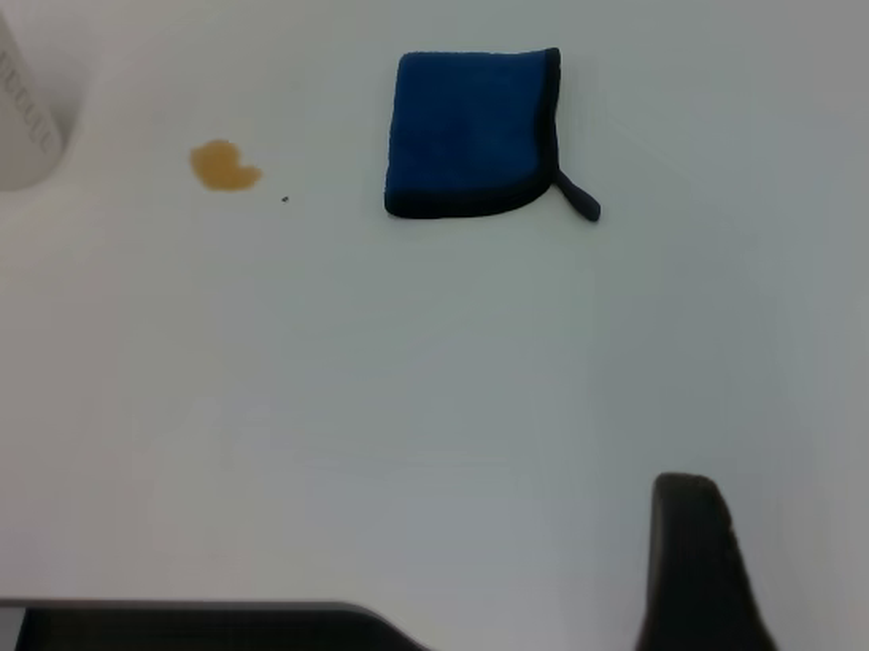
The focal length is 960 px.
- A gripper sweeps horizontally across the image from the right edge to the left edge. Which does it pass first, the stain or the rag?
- The rag
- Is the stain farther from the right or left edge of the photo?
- Right
